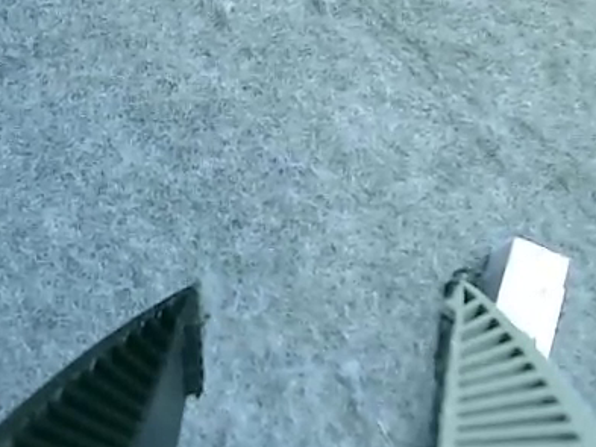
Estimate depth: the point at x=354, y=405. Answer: 178 millimeters
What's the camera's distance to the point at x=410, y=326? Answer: 187 millimeters
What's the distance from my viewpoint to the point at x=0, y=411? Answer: 164 millimeters
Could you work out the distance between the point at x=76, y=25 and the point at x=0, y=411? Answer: 114 millimeters
